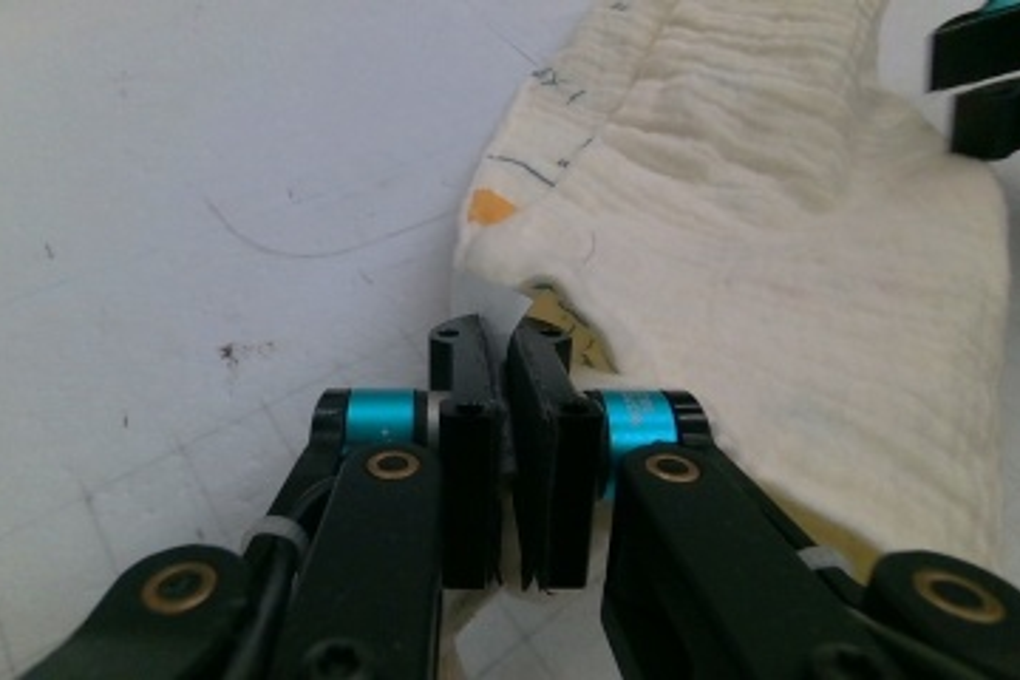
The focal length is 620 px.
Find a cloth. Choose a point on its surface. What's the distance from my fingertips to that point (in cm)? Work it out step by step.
Where the fingertips would meet: at (486, 380), depth ~ 11.4 cm
Cloth: at (743, 208), depth ~ 20.7 cm
Forward = object depth - fingertip depth = 20.7 - 11.4 = 9.3 cm
Right of the fingertips ~ 9.5 cm
Down from the fingertips ~ -5.2 cm
Straight-line distance = sqrt(forward**2 + right**2 + down**2) = sqrt(9.3**2 + 9.5**2 + (-5.2)**2) = 14.3 cm
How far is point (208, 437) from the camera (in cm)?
13.7
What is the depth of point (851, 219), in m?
0.209
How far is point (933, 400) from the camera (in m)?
0.164
